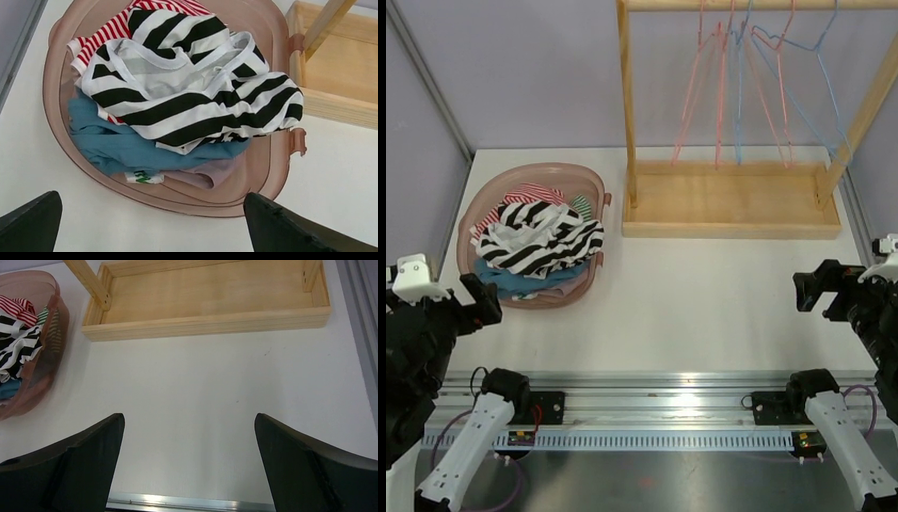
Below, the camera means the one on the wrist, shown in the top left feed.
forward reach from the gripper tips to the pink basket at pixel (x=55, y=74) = 27 cm
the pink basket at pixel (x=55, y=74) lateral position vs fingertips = Left by 14 cm
